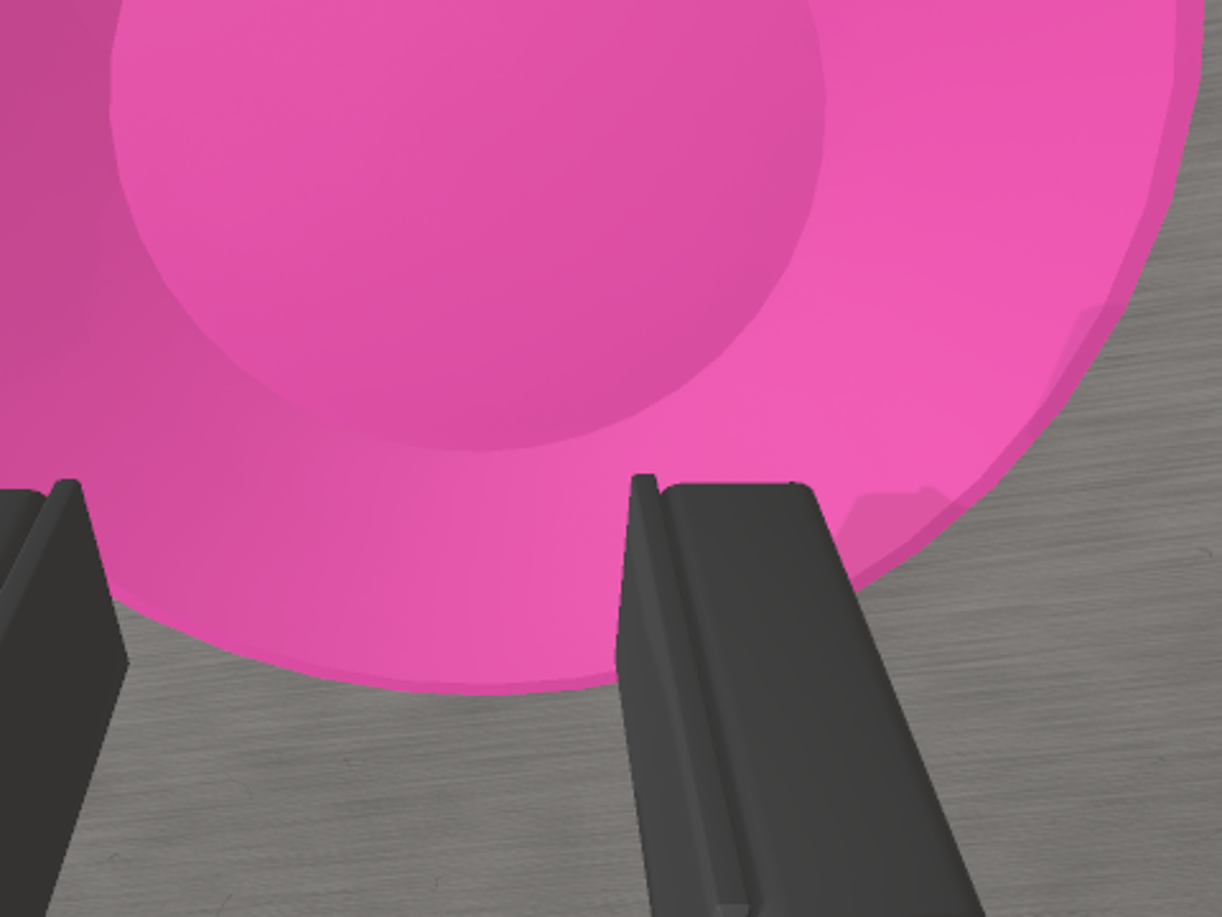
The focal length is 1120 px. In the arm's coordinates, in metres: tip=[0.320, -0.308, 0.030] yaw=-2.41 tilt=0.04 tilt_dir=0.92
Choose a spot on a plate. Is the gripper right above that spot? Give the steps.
Plate: at (464, 278)
Going straight down, the gripper lands at: (428, 201)
Gap right in the picture ~ 0.006 m
Gap up in the picture ~ -0.013 m
Picture right, in the arm's axes = (cos(yaw), sin(yaw)) = (cos(-2.41), sin(-2.41)) = (-0.744, -0.668)
Picture up, in the arm's axes = (-sin(yaw), cos(yaw)) = (0.668, -0.744)
Move = gap right * picture right + gap up * picture up = 0.006 * (-0.744, -0.668) + (-0.013) * (0.668, -0.744) = (-0.013, 0.006) m
Goal = tip + move = (0.320, -0.308) + (-0.013, 0.006) = (0.307, -0.302) m
Length of the move = sqrt((-0.013)**2 + 0.006**2) = 0.014 m
Lined up (within 0.02 m)? 0.014 < 0.02, so yes
